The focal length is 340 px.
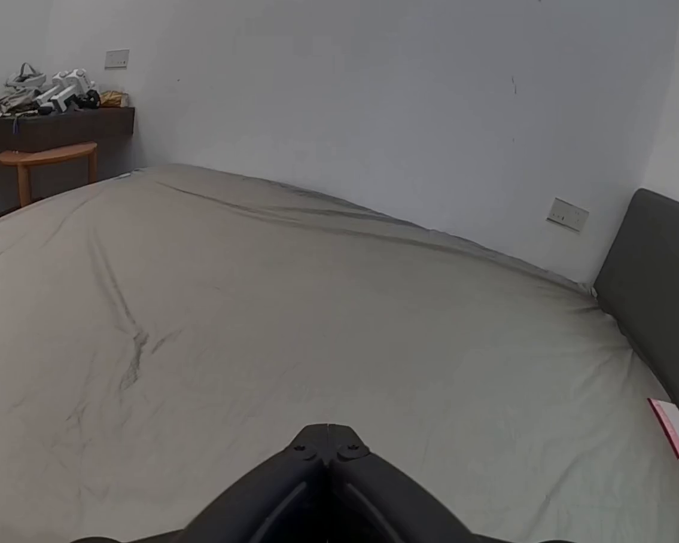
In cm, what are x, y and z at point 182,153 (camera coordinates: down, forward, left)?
(-55.3, 141.4, 72.4)

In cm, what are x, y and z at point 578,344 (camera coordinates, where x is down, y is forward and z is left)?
(19.5, 77.5, -66.1)

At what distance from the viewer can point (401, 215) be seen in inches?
52.74

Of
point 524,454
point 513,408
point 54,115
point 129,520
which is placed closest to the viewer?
point 129,520

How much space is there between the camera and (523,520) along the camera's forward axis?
0.325 metres

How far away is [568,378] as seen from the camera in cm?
63.1

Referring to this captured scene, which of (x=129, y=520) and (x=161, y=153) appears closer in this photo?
(x=129, y=520)

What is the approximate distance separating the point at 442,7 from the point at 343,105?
553mm

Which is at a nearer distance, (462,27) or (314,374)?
(314,374)

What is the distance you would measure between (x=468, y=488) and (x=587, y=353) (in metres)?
0.634

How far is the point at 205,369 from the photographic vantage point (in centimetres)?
45.5

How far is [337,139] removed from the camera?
49.88 inches

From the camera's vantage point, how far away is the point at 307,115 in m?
1.250

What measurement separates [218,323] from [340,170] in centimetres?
93.0

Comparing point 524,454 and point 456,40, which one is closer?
point 524,454

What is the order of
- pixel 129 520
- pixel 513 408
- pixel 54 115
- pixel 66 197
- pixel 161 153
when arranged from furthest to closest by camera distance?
pixel 161 153 → pixel 54 115 → pixel 66 197 → pixel 513 408 → pixel 129 520

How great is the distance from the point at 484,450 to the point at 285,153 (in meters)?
1.251

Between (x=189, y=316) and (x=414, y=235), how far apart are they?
0.862m

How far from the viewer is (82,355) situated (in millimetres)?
401

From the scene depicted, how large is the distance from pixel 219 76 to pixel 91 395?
1348mm

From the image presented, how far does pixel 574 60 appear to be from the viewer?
93.1cm

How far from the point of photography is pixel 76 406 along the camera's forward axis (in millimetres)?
328

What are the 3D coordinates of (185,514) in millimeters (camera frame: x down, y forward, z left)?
(250, 267, 158)
